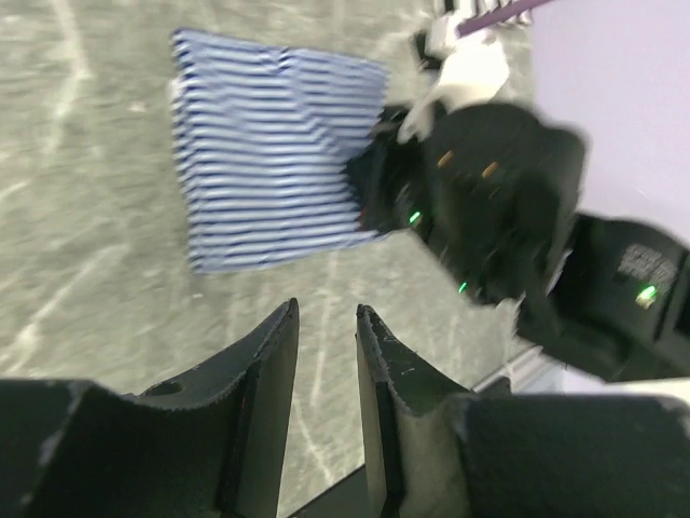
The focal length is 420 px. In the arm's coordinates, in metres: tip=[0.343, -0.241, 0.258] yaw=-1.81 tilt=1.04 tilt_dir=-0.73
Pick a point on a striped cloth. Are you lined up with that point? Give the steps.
Striped cloth: at (272, 119)
Where the gripper would land if lowered vertically: (149, 276)
Gap right in the image ≈ 0.105 m
Gap up in the image ≈ 0.146 m
Image right, in the arm's axes = (cos(yaw), sin(yaw)) = (cos(-1.81), sin(-1.81)) = (-0.237, -0.972)
Image up, in the arm's axes = (-sin(yaw), cos(yaw)) = (0.972, -0.237)
Move = gap right * image right + gap up * image up = 0.105 * (-0.237, -0.972) + 0.146 * (0.972, -0.237) = (0.117, -0.137) m
Target = tip + move = (0.343, -0.241) + (0.117, -0.137) = (0.460, -0.378) m
Length of the move = sqrt(0.117^2 + (-0.137)^2) = 0.180 m
Lined up (within 0.02 m)? 0.180 >= 0.02, so no
